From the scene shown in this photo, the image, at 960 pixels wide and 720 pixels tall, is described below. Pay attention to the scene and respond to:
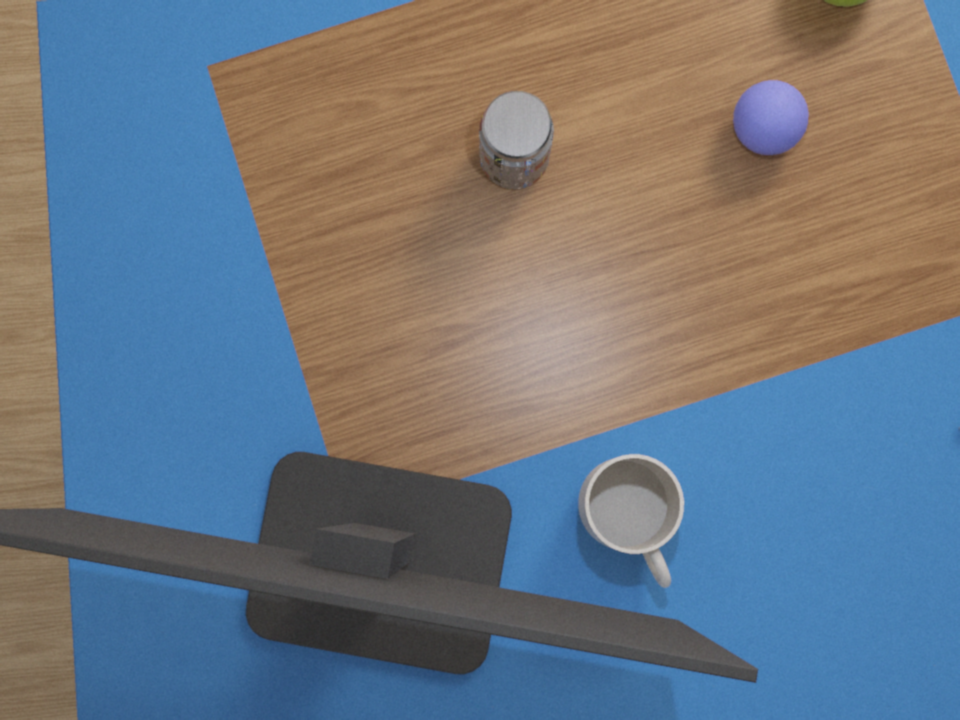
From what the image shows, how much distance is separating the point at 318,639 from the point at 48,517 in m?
0.316

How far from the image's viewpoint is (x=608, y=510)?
3.863 ft

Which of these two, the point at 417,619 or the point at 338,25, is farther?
the point at 338,25

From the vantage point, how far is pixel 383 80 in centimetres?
122.6

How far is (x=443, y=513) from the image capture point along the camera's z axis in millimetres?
1172

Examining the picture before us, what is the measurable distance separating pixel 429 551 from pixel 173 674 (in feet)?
0.833

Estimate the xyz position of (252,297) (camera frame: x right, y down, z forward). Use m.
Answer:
(-0.210, -0.058, 1.204)

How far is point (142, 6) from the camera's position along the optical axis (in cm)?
123.5

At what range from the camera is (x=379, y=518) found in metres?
1.172

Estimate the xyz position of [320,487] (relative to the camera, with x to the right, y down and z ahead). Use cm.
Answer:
(-14.3, 11.5, 117.5)

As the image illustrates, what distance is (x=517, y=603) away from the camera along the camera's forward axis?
909 millimetres

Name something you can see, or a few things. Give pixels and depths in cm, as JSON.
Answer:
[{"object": "jar", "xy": [515, 139], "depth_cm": 111.0}, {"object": "mug", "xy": [633, 508], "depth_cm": 117.8}]

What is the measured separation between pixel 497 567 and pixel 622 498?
129 millimetres

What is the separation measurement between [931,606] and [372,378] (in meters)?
0.543

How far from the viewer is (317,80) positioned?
1226 mm

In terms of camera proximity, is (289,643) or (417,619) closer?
(417,619)

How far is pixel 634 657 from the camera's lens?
73.8cm
